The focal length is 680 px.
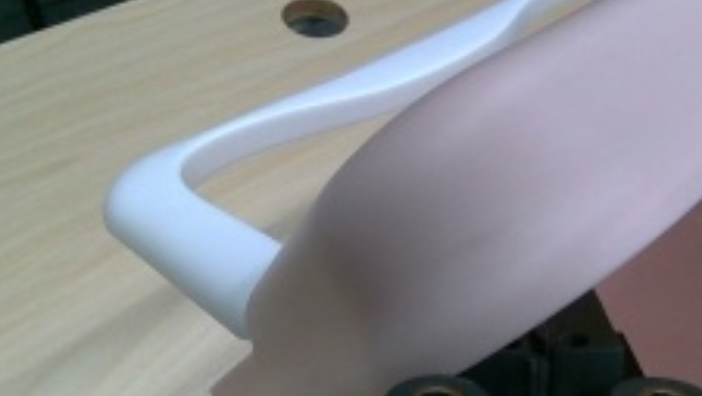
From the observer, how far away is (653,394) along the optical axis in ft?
0.23

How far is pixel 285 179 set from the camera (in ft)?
1.41

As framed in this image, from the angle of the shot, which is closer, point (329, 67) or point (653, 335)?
point (653, 335)

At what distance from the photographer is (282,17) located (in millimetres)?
532

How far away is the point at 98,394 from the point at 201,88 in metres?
0.22

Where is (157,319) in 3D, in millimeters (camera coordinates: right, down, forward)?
(-98, 64, 362)

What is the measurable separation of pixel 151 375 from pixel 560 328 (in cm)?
29.5

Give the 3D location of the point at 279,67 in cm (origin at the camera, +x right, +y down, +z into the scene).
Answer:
(-4.8, -9.1, 49.6)

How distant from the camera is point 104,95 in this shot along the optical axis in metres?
0.46

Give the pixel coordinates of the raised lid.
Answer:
(603, 151)

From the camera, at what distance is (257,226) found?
0.41 metres

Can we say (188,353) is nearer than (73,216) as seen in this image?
Yes

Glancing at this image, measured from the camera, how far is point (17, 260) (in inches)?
14.94

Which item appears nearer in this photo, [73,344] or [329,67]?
[73,344]

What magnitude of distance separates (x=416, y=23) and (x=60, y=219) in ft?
0.97

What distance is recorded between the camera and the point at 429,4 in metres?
0.56

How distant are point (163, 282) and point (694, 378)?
0.28 meters

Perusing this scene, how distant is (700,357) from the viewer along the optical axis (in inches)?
12.01
